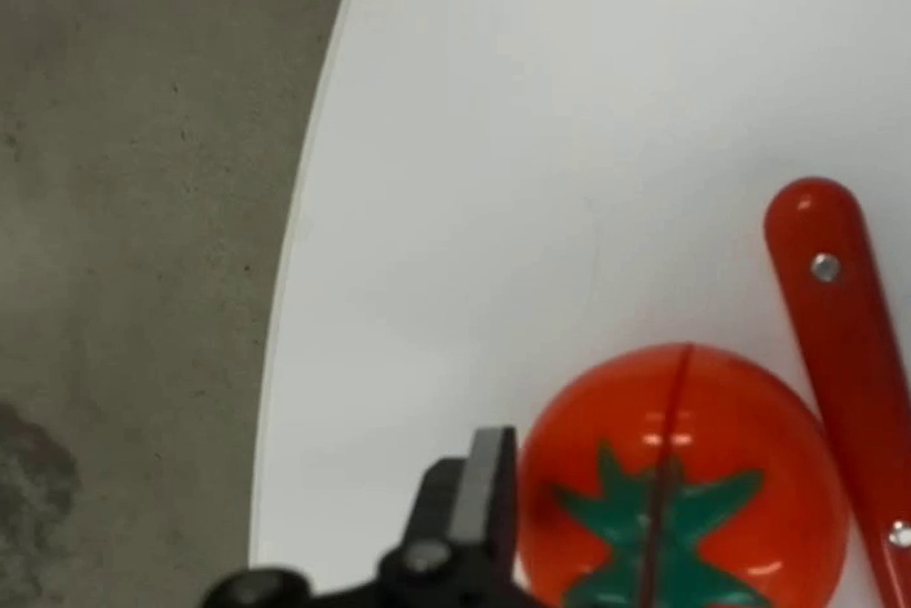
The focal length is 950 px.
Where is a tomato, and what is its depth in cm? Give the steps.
Position in the image: (681, 494)
Endpoints: (532, 428), (840, 569)
Span in the image = √((840 - 532)² + (569 - 428)²) = 339 px
Actual span ≈ 6.0 cm
Distance = focal length · actual span / span in the image = 950 · 6.0 / 339 = 16.8 cm
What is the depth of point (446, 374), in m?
0.214
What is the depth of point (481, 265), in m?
0.207
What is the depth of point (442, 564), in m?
0.112
